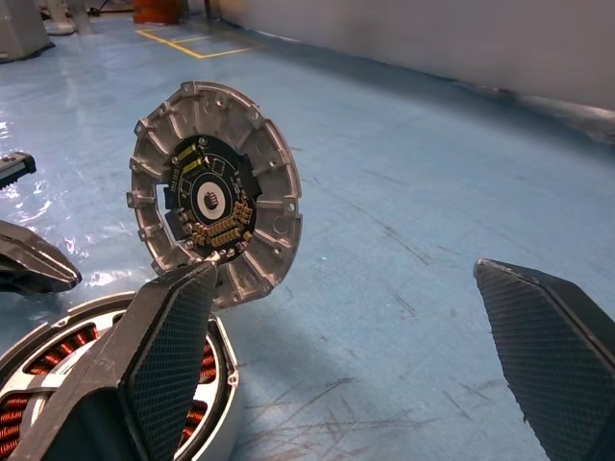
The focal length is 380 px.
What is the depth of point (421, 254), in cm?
25.1
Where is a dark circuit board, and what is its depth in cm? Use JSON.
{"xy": [212, 191], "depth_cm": 16.4}
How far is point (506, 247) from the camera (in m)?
0.26
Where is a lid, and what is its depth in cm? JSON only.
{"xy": [212, 163], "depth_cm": 16.0}
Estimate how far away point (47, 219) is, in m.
0.28
